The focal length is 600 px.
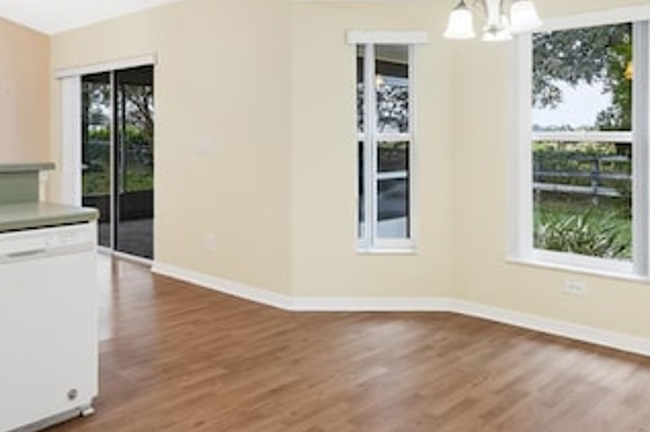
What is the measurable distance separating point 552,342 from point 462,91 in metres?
1.72

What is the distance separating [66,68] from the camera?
6.23 meters

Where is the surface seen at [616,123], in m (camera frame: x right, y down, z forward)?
(1.80, -0.60, 3.97)

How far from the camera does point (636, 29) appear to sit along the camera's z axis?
3.75 metres

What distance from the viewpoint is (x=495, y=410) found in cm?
304

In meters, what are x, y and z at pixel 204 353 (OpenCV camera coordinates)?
(-0.72, 0.79, 3.57)

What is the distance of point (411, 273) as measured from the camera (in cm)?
455

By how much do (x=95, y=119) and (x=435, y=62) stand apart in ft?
12.8

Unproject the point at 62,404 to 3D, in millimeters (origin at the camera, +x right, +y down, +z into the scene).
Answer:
(-1138, 802, 2581)

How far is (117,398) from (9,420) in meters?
0.59

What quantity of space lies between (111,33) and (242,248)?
8.83 feet

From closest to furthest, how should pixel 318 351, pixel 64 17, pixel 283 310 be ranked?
pixel 318 351 → pixel 283 310 → pixel 64 17

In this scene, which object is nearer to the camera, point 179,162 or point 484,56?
point 484,56

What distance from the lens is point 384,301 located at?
4545 mm

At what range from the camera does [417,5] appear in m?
4.26

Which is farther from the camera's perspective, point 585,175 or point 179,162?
point 179,162

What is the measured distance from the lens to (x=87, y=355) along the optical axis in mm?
2652

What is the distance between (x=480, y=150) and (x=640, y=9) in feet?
4.17

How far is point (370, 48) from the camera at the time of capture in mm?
4359

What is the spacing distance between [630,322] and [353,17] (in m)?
2.61

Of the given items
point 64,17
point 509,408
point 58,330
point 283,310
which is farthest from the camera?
point 64,17

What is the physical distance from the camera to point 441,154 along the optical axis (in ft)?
14.6
